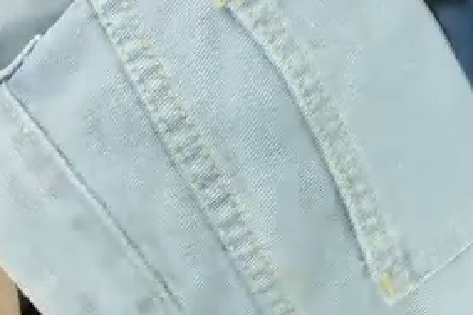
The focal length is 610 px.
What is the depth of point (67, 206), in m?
0.20
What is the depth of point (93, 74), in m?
0.19
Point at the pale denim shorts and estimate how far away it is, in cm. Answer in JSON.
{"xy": [235, 143], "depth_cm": 19.2}
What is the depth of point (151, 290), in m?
0.20
